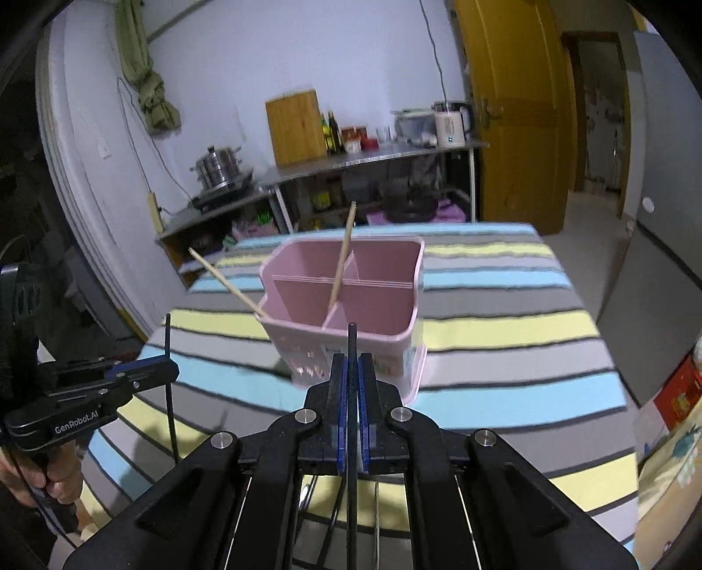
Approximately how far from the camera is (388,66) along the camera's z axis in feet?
3.824

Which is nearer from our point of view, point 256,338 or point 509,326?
point 509,326

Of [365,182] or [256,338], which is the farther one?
[365,182]

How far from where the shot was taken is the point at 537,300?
0.305 meters

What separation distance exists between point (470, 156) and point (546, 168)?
0.699m

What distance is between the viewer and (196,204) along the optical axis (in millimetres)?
1152

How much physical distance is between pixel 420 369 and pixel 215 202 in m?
1.297

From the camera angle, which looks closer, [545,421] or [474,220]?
[545,421]

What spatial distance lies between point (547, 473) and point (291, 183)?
155.3 cm

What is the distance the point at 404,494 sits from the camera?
18.4cm

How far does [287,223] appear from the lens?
1.285 meters

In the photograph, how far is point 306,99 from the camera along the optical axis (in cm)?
123.2

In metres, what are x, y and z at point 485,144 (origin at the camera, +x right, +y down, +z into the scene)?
(0.695, -0.764, 1.099)

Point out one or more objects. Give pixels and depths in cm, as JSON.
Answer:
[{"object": "pink divided basket", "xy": [346, 307], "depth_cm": 24.6}]

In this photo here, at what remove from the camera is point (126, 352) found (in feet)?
4.731

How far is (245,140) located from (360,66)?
2.724 ft

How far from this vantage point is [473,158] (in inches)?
45.72

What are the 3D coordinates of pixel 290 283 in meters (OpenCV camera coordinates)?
(-0.057, -0.010, 0.256)
